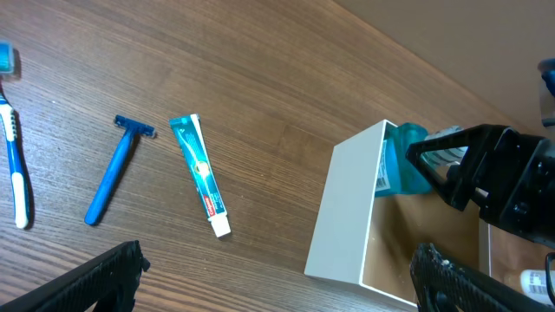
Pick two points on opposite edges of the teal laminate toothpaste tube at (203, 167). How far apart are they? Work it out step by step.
True size ≈ 14.1 cm
Opposite edges: (183, 117), (229, 232)
Size in the image = sqrt((229 - 183)^2 + (232 - 117)^2) = 124 px
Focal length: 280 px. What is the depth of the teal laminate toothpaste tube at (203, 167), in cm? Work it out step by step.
Depth = focal length * true size / size in the image = 280 * 14.1 / 124 = 31.8 cm
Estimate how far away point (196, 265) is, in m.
0.296
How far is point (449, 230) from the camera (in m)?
0.391
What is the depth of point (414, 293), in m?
0.399
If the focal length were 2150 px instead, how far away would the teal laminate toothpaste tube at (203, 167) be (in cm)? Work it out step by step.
Depth = focal length * true size / size in the image = 2150 * 14.1 / 124 = 244.5 cm
